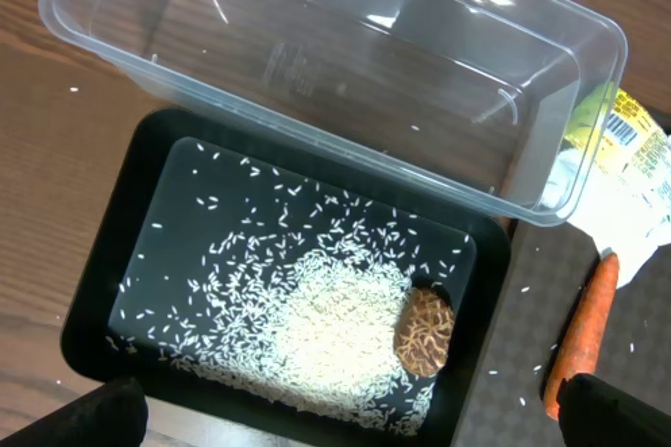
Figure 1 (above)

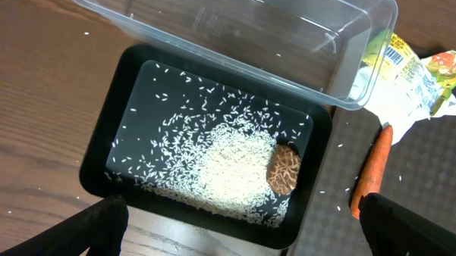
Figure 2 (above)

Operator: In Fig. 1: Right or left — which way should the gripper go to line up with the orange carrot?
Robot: Right.
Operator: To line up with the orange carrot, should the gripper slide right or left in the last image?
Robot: Right.
